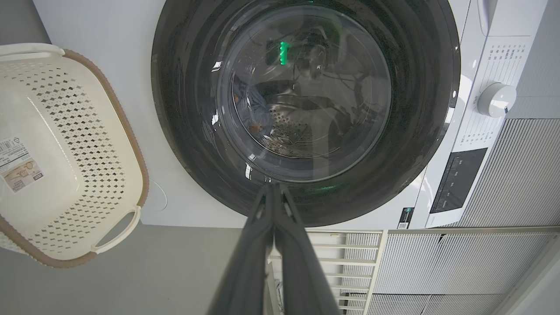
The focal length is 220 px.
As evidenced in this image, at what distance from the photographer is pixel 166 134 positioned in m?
0.369

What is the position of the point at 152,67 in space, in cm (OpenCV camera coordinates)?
(-19.3, -13.0, 32.1)

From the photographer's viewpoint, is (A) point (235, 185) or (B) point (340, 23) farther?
(A) point (235, 185)

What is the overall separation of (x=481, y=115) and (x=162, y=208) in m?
0.662

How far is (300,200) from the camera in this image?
1.368 feet

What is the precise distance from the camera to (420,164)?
34.0 centimetres

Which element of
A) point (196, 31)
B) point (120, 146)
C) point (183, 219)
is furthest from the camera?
point (183, 219)

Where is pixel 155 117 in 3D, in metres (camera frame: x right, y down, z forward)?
(-0.229, -0.064, 0.391)

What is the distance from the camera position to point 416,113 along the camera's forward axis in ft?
1.043

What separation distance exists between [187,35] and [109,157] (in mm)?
286

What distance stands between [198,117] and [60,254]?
0.279 m

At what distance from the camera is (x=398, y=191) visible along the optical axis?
1.217ft

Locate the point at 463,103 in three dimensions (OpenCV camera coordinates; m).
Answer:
(0.289, -0.076, 0.324)

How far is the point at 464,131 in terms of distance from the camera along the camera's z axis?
0.344 meters

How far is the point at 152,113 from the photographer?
15.29 inches

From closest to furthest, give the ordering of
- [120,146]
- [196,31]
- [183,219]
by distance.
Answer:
[196,31], [120,146], [183,219]

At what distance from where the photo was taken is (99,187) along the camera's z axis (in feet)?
1.361

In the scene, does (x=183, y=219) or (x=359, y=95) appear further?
(x=183, y=219)

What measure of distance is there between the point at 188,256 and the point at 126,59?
2.323 ft

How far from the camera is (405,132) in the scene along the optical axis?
335 millimetres

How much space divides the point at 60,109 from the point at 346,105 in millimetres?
502

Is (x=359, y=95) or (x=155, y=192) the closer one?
(x=359, y=95)

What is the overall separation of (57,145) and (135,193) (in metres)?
0.163
